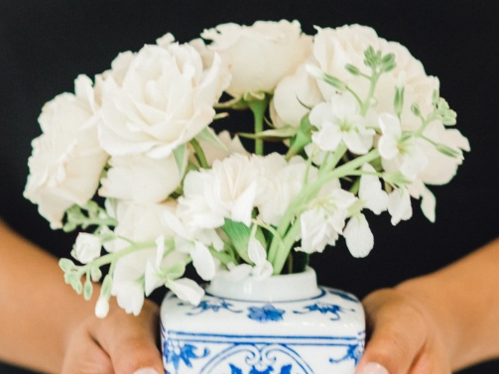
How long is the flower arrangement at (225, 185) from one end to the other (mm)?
I make the flower arrangement at (225, 185) about 179 mm.
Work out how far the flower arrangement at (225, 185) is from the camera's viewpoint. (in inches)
It's about 25.3 in away.
